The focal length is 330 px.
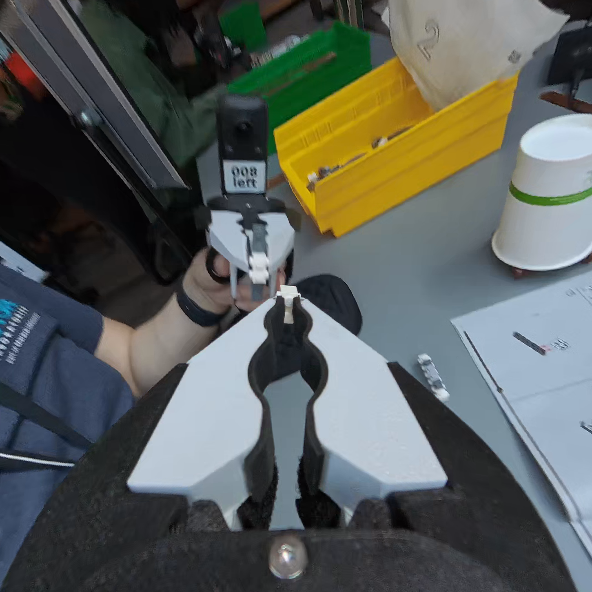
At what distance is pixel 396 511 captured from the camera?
0.06 metres

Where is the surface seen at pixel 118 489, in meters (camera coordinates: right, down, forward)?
(-0.034, 0.038, 0.059)

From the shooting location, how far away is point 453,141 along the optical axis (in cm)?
46.0

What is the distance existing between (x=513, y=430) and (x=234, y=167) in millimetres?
341

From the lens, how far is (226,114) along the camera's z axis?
291 mm

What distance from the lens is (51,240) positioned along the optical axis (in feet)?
8.52

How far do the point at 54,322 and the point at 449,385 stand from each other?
16.75 inches

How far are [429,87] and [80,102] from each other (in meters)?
0.59

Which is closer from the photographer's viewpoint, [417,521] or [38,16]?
[417,521]

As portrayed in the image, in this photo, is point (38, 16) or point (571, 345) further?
point (38, 16)

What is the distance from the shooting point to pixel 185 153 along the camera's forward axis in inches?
34.46

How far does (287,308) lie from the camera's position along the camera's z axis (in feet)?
0.45

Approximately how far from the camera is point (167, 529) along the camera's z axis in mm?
53

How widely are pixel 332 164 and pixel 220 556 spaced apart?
0.66 metres

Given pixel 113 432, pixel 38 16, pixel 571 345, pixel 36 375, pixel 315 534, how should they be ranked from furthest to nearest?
pixel 38 16 → pixel 36 375 → pixel 571 345 → pixel 113 432 → pixel 315 534

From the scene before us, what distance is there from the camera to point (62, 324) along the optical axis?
0.40m

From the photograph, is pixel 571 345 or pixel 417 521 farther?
pixel 571 345

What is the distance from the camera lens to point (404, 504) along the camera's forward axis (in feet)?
0.19

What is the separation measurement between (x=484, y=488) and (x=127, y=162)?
0.77m

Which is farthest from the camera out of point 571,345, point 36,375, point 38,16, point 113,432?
point 38,16

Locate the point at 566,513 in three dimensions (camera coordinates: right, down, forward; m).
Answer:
(0.192, 0.156, 0.219)

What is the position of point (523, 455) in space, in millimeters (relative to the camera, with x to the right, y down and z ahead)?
(186, 132, 257)
